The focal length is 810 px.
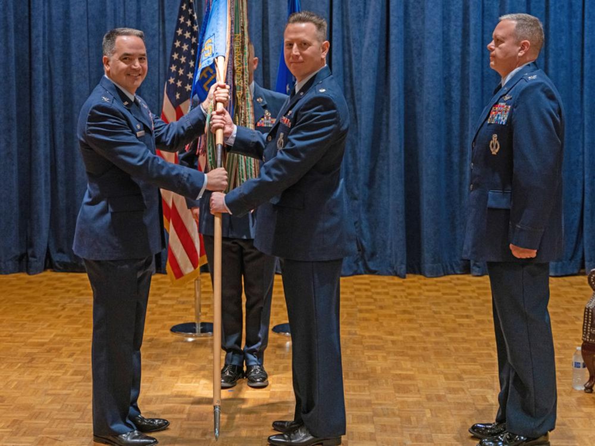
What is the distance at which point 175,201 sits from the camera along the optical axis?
5.09 m

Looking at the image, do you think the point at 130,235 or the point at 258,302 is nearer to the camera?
the point at 130,235

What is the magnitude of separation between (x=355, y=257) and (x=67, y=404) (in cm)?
360

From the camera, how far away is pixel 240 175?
4.22 metres

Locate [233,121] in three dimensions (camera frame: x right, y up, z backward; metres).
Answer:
(-0.32, 0.51, -4.04)

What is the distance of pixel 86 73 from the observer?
690cm

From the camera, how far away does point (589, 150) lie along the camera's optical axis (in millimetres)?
6785

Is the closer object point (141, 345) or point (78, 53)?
point (141, 345)

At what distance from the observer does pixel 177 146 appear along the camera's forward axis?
147 inches

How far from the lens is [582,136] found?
6852mm

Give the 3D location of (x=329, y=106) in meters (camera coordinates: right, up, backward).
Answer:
(0.12, 0.45, -3.09)

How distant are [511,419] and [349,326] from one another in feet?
6.73

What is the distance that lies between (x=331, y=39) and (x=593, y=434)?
14.1 feet

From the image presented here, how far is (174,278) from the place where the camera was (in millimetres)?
5172

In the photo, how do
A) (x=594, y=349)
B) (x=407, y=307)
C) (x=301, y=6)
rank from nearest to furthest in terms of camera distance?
(x=594, y=349), (x=407, y=307), (x=301, y=6)

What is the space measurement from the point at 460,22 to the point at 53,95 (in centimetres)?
353

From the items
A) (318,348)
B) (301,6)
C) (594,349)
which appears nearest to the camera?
(318,348)

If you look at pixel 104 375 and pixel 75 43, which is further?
pixel 75 43

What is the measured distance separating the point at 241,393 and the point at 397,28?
3843 millimetres

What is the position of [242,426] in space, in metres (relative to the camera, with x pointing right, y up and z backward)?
(-0.24, -0.89, -3.53)

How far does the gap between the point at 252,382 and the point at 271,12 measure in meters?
3.73

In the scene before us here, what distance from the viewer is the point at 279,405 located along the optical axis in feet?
12.4

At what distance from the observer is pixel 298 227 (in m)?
3.16
